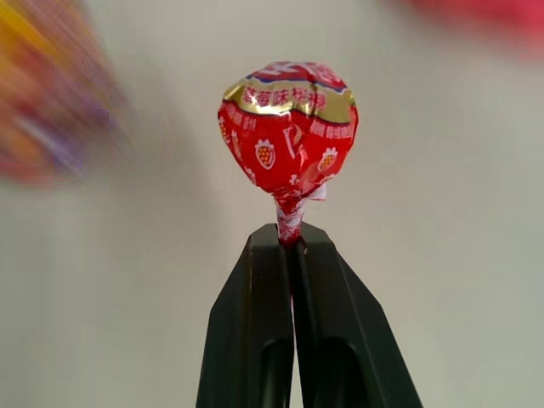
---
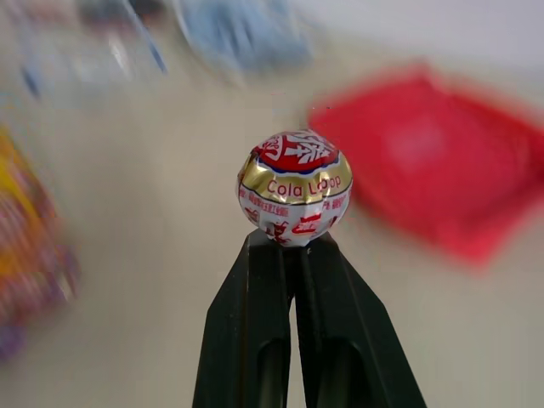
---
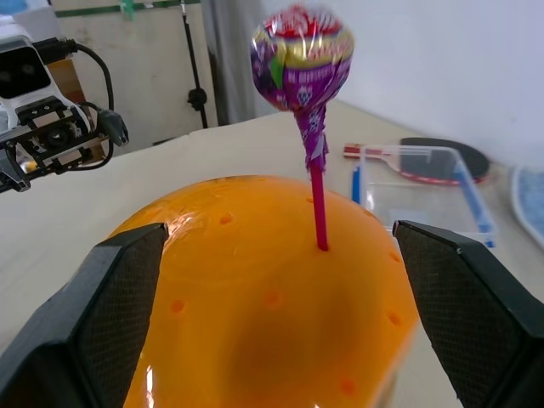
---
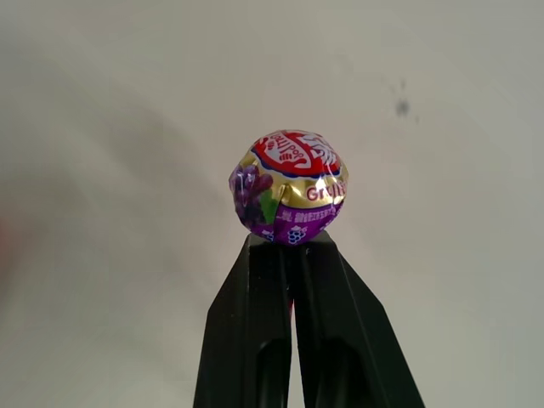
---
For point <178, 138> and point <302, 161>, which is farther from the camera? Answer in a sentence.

Point <178, 138> is deeper.

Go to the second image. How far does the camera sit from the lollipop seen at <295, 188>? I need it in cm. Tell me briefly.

7.0 centimeters, roughly.

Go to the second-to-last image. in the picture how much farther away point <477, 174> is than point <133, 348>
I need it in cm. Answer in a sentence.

The gap is 38.4 centimeters.

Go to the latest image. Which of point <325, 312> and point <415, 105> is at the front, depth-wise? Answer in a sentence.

That would be point <325, 312>.

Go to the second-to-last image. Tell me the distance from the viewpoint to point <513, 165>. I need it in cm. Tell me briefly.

Roughly 48.5 centimeters from the viewpoint.

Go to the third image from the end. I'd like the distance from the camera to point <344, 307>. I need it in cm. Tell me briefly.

Maybe 6.3 centimeters.

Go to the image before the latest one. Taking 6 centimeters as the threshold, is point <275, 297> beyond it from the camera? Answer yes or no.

Yes.

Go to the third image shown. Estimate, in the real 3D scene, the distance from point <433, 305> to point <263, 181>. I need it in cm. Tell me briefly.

roughly 12.4 centimeters

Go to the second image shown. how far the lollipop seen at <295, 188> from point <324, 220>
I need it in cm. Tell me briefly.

Approximately 1.0 centimeters.

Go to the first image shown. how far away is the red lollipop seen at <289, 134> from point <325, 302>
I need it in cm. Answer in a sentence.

My estimate is 3.4 centimeters.

